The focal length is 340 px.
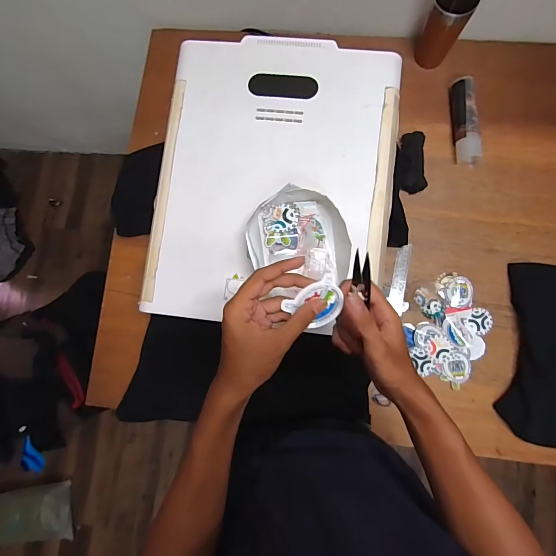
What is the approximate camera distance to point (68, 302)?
97.7 cm

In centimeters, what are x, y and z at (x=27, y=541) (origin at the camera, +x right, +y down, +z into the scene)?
(-102.4, 108.0, 139.0)

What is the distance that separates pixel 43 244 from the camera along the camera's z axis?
5.394 ft

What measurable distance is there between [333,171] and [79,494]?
1731mm

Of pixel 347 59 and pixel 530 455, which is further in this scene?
pixel 530 455

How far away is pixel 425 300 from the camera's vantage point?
2.273 ft

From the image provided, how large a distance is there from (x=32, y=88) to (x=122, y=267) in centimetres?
159.7

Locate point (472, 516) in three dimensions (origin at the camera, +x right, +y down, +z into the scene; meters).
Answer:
(0.197, 0.242, 0.345)

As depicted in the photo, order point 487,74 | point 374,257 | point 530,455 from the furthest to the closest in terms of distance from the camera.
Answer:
point 487,74 > point 530,455 > point 374,257

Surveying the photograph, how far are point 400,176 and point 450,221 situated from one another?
0.471ft

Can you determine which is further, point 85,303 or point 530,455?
point 85,303

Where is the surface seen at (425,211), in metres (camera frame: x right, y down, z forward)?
(0.316, -0.142, 0.727)

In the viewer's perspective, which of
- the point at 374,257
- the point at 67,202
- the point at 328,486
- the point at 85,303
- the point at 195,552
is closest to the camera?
the point at 195,552

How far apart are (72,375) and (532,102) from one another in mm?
1248

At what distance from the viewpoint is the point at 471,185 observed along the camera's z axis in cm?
73.5

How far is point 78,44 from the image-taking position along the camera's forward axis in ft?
5.54

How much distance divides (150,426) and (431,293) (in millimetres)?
1325

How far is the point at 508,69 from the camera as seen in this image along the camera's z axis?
716 millimetres

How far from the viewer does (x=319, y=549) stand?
31.6 centimetres

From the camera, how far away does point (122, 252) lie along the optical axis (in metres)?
0.75

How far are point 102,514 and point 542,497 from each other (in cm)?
183.8

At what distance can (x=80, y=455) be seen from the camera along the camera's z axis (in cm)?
148.5

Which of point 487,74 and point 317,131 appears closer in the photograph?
point 317,131
